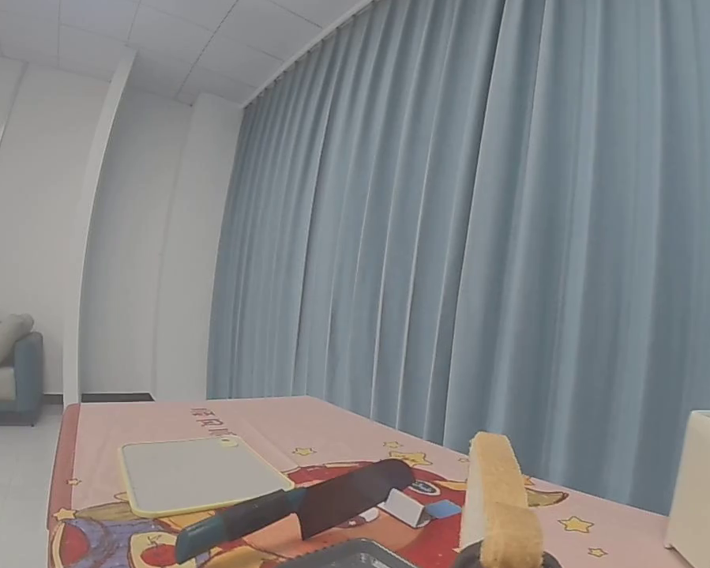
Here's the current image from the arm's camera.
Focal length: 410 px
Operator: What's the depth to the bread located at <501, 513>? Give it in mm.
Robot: About 79 mm.
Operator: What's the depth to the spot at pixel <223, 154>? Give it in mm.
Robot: About 4006 mm.
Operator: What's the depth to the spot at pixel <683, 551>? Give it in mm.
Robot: About 250 mm.
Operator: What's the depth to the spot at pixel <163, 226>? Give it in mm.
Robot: About 3958 mm.
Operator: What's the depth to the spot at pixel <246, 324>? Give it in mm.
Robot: About 3052 mm.
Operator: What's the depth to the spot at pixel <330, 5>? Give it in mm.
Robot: About 2523 mm.
